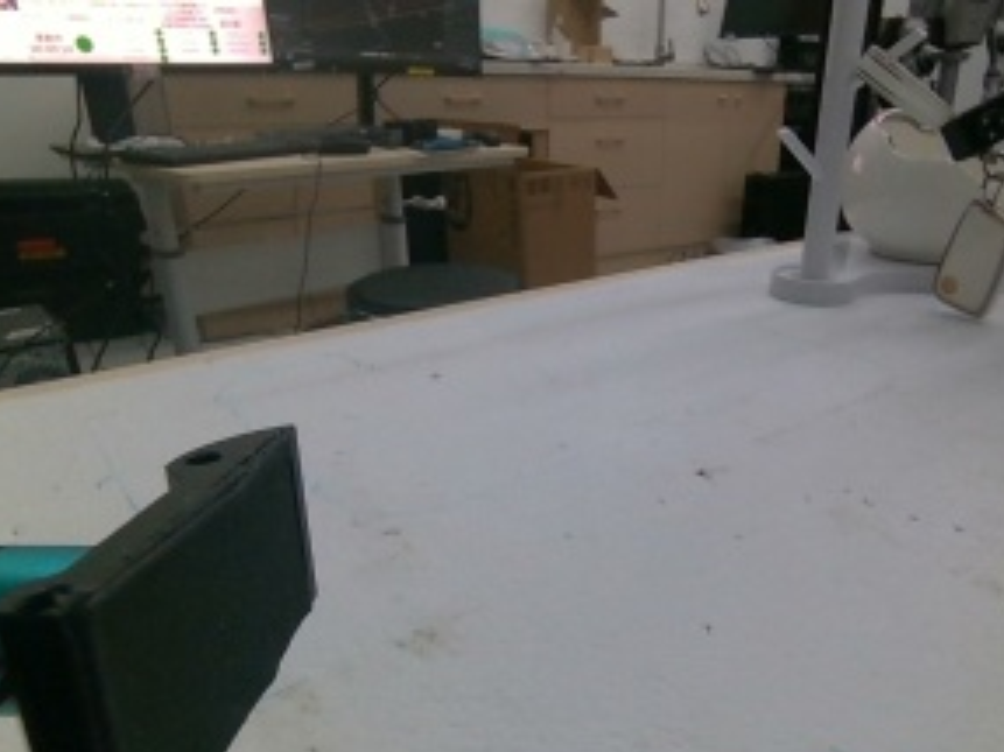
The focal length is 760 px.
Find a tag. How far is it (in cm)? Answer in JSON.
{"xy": [984, 236], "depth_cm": 47.4}
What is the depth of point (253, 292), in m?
1.969
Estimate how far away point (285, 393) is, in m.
0.357
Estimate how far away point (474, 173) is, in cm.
232.0
